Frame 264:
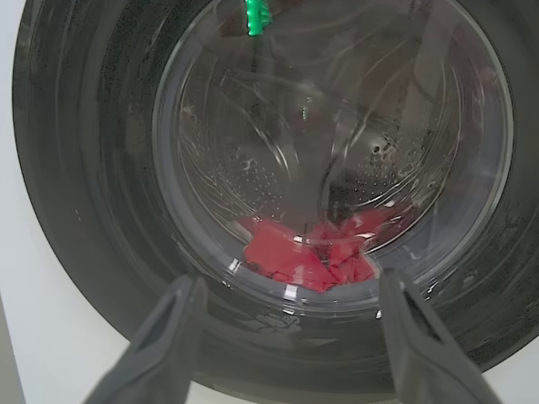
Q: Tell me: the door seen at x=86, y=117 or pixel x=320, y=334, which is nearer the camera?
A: The door seen at x=86, y=117.
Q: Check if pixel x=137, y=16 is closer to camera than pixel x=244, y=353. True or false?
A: True.
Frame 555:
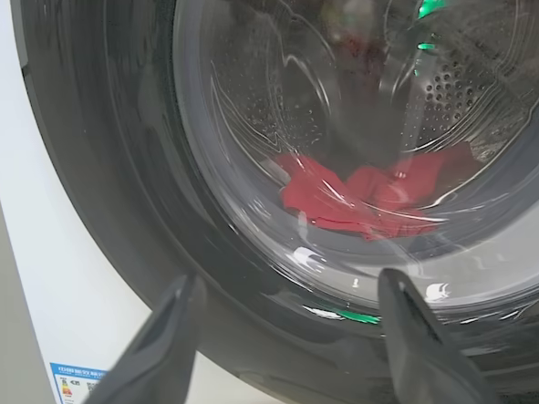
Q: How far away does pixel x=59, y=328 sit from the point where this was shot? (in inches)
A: 16.4 in.
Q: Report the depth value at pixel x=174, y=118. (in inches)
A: 12.2 in.
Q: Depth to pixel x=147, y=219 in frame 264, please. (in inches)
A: 14.5 in.
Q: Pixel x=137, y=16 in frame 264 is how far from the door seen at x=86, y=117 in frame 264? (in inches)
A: 3.0 in.
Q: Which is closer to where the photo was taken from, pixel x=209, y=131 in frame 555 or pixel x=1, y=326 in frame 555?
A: Pixel x=209, y=131 in frame 555.
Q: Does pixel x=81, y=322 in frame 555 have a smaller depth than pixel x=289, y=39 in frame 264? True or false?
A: False.
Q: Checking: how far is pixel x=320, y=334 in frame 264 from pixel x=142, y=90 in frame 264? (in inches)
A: 9.9 in.
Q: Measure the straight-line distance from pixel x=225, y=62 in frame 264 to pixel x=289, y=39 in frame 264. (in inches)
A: 2.1 in.
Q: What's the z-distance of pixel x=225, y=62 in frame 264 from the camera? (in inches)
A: 14.0 in.
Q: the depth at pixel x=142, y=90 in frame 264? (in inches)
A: 13.1 in.
